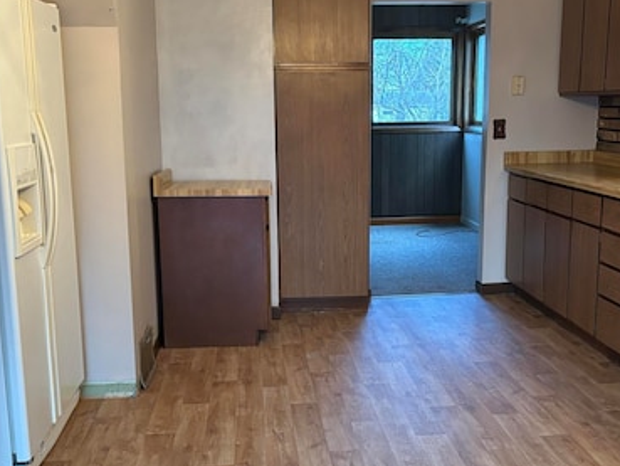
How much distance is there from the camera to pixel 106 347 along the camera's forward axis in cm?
359

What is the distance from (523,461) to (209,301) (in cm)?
200

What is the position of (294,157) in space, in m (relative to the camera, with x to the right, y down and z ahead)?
(-0.09, -0.45, 4.77)

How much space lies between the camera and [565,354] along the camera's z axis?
4061mm

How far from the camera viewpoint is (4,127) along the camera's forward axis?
249 cm

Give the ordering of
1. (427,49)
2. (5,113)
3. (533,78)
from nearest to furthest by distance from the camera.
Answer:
(5,113) → (533,78) → (427,49)

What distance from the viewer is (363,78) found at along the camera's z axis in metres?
4.74

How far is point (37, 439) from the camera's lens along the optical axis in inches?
109

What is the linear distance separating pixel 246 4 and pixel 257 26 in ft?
0.45

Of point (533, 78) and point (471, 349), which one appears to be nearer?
point (471, 349)

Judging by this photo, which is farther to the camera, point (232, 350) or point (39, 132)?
point (232, 350)

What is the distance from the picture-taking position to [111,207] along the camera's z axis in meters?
3.51

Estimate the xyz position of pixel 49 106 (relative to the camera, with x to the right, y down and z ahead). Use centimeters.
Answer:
(-97, -47, 298)

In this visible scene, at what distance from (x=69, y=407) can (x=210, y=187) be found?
1.39 m

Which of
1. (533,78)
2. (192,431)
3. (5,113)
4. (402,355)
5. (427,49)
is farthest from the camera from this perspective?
(427,49)

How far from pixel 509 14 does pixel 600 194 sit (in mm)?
1741

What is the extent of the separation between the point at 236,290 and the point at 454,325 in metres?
1.34

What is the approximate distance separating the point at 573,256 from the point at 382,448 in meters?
1.87

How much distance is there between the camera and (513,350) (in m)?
4.14

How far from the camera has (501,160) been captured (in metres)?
5.27

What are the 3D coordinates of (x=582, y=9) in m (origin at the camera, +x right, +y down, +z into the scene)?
(1.65, -1.35, 4.83)

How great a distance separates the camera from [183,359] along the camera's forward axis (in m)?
4.12

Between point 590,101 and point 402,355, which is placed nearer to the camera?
point 402,355
